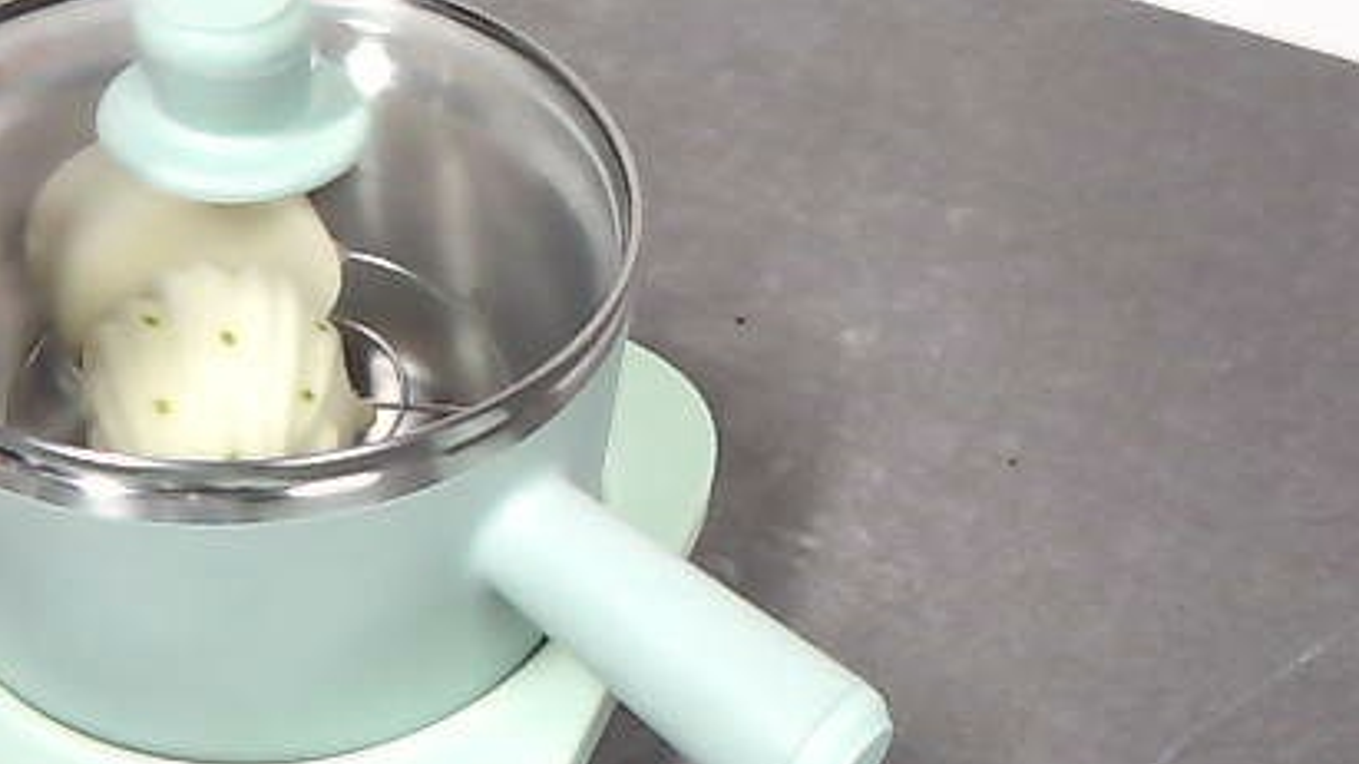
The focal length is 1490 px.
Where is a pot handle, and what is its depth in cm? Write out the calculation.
Position in the image: (742, 692)
Endpoints: (633, 706), (728, 592)
Apparent size = sqrt((728 - 633)^2 + (706 - 592)^2) = 148 px
True size: about 2.7 cm
Depth = focal length * true size / apparent size = 1490 * 2.7 / 148 = 27.2 cm
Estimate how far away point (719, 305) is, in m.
0.507
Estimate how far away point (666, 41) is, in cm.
61.1
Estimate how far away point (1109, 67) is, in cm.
63.2
